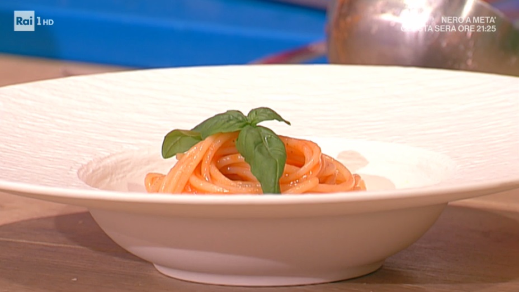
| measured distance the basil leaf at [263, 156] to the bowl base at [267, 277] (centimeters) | 5.8 |
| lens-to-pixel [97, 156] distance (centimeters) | 67.0 |
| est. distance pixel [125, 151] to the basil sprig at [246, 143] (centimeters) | 11.2 |
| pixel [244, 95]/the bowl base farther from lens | pixel [244, 95] |
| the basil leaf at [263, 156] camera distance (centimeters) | 58.9 |
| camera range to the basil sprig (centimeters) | 60.0 |
